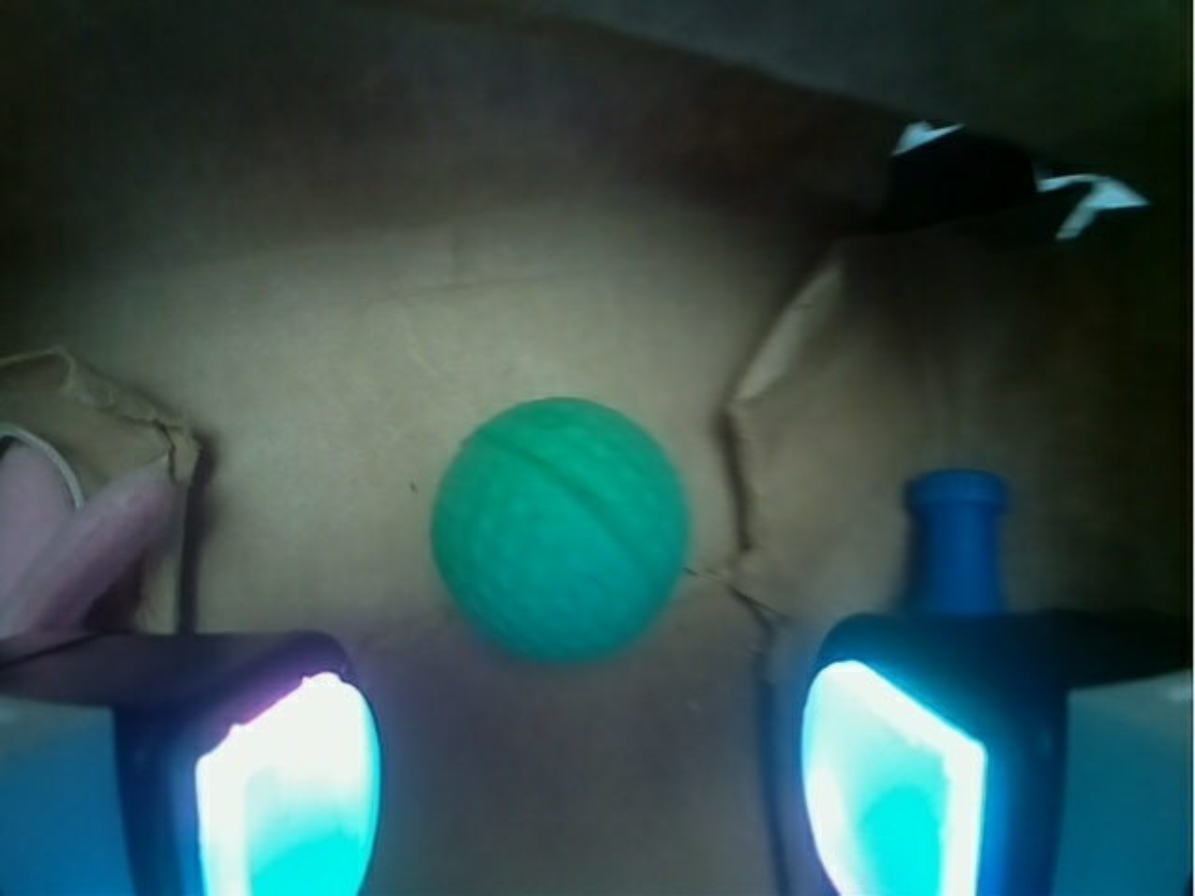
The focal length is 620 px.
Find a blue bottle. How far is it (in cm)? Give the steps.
Position in the image: (956, 532)
Edge pixels: (910, 543), (999, 543)
Size in the image = 999 - 910 = 89 px
Real size ~ 1.7 cm
Distance from the camera = focal length * real size / size in the image = 620 * 1.7 / 89 = 11.8 cm
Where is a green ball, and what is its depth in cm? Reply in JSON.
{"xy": [557, 529], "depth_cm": 8.8}
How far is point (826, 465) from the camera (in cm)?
13.1
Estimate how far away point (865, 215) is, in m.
0.134
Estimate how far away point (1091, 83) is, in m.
0.063
